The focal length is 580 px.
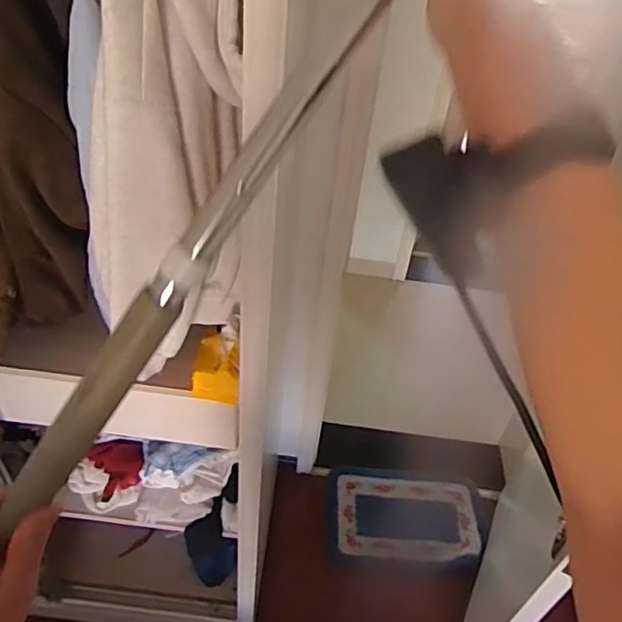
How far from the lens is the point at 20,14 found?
0.81 metres

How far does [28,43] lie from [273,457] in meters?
1.84

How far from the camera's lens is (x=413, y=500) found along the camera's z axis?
91.53 inches

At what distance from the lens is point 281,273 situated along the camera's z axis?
1.77 meters

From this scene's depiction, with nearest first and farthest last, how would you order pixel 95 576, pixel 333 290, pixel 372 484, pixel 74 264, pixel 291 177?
1. pixel 74 264
2. pixel 291 177
3. pixel 333 290
4. pixel 95 576
5. pixel 372 484

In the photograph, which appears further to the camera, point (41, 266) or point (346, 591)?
point (346, 591)

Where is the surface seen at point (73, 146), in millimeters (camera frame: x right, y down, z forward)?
(-380, -264, 926)

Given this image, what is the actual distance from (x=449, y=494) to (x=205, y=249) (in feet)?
7.39

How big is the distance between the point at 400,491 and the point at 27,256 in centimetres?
184.4

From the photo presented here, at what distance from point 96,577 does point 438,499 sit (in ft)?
4.28

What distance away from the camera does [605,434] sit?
24.4cm

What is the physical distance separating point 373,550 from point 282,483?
0.45m

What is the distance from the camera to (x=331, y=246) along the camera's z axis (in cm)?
170.9

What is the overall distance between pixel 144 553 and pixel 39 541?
6.208 feet

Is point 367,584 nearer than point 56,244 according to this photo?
No

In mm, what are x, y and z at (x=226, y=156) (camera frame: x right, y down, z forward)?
(-147, -268, 1001)

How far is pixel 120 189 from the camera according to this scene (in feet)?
2.84

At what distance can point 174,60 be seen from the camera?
840mm

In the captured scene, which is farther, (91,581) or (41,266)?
(91,581)

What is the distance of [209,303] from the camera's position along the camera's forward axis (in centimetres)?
113.8

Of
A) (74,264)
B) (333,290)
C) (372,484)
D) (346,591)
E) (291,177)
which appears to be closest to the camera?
(74,264)

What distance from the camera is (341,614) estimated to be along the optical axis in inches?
85.82

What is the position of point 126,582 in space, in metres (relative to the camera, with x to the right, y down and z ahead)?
(-0.660, 0.968, 2.063)
